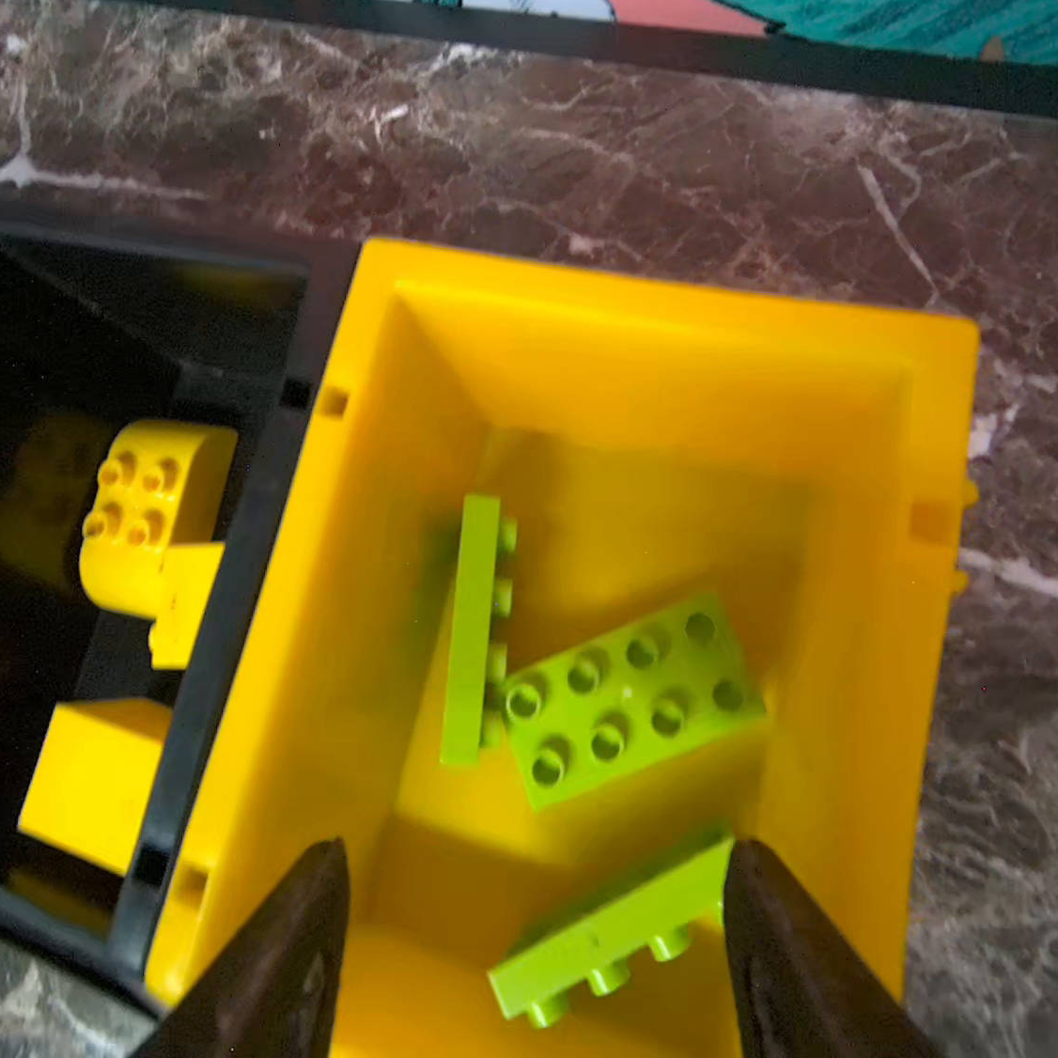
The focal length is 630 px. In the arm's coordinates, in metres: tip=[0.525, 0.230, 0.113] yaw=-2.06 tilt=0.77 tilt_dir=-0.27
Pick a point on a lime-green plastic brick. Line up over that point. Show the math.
Lime-green plastic brick: at (611, 937)
Going straight down, the gripper lands at: (591, 798)
Offset right in the image ~ 0.007 m
Offset up in the image ~ -0.024 m
Image right, in the arm's axes = (cos(yaw), sin(yaw)) = (cos(-2.06), sin(-2.06)) = (-0.470, -0.883)
Image up, in the arm's axes = (-sin(yaw), cos(yaw)) = (0.883, -0.470)
Move = offset right * image right + offset up * image up = 0.007 * (-0.470, -0.883) + (-0.024) * (0.883, -0.470) = (-0.024, 0.005) m
Target = tip + move = (0.525, 0.230) + (-0.024, 0.005) = (0.501, 0.235) m
Distance to move = sqrt((-0.024)**2 + 0.005**2) = 0.025 m
Lined up before the move (within 0.02 m)? 0.025 >= 0.02, so no
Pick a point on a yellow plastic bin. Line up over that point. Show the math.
Yellow plastic bin: at (944, 439)
Going straight down, the gripper lands at: (591, 798)
Offset right in the image ~ 0.071 m
Offset up in the image ~ 0.063 m
Image right, in the arm's axes = (cos(yaw), sin(yaw)) = (cos(-2.06), sin(-2.06)) = (-0.470, -0.883)
Image up, in the arm's axes = (-sin(yaw), cos(yaw)) = (0.883, -0.470)
Move = offset right * image right + offset up * image up = 0.071 * (-0.470, -0.883) + 0.063 * (0.883, -0.470) = (0.022, -0.092) m
Target = tip + move = (0.525, 0.230) + (0.022, -0.092) = (0.547, 0.138) m
Distance to move = sqrt(0.022**2 + (-0.092)**2) = 0.095 m
Lined up before the move (within 0.02 m)? 0.095 >= 0.02, so no
